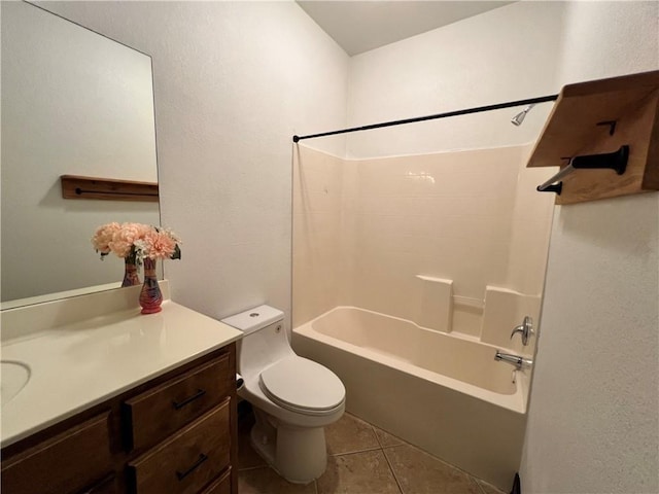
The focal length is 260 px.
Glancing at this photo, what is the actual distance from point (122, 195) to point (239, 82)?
85 centimetres

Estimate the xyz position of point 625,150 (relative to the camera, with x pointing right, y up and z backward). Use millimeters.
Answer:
(496, 161, -438)

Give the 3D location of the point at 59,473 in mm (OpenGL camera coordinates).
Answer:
(-564, -474, -546)

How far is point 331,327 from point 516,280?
141 centimetres

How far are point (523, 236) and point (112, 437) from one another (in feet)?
6.97

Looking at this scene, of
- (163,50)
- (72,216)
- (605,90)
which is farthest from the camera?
(163,50)

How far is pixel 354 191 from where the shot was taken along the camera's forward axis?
93.4 inches

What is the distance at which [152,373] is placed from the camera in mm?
681

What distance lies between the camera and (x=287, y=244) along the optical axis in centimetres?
186

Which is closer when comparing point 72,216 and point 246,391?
point 72,216

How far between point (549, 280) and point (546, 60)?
143 cm

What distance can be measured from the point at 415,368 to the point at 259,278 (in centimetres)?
109

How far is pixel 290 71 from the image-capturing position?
1.72 m

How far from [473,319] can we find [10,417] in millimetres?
2236

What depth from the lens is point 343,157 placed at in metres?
2.35

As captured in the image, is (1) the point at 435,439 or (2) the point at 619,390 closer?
(2) the point at 619,390

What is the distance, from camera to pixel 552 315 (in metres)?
0.96

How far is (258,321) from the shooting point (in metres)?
1.52

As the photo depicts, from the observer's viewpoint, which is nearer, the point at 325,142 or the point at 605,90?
the point at 605,90

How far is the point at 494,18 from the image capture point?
1.73m

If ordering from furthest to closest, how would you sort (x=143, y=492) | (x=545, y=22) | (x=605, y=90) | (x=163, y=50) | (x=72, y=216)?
(x=545, y=22)
(x=163, y=50)
(x=72, y=216)
(x=143, y=492)
(x=605, y=90)

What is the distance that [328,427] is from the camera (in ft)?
5.57

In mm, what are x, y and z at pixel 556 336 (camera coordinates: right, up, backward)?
(742, -291, -856)
